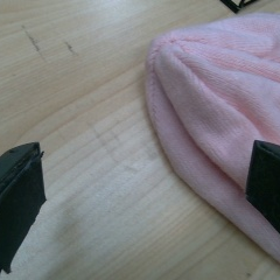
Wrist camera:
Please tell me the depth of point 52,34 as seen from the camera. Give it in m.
0.183
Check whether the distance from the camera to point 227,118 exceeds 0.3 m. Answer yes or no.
No.
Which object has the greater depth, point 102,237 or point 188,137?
point 188,137
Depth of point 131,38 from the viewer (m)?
0.191
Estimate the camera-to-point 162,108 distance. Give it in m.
0.168
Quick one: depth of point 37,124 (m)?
0.153
